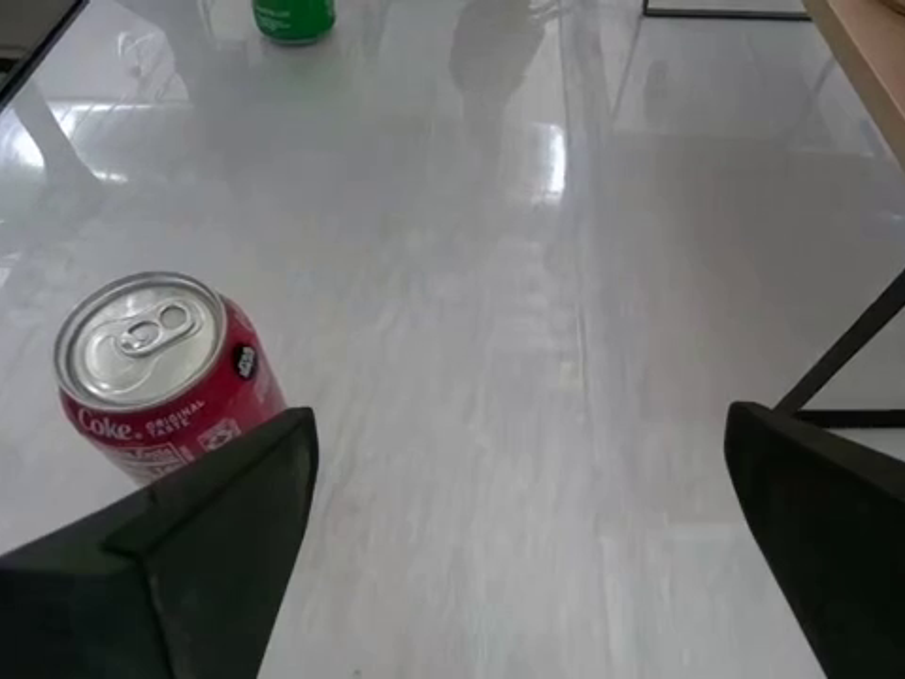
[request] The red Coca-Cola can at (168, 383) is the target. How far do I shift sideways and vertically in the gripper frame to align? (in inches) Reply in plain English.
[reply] The in-plane displacement from the gripper axis to the red Coca-Cola can at (168, 383) amounts to 4.1 inches left and 0.9 inches down.
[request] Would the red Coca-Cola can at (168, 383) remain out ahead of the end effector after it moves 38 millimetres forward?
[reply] yes
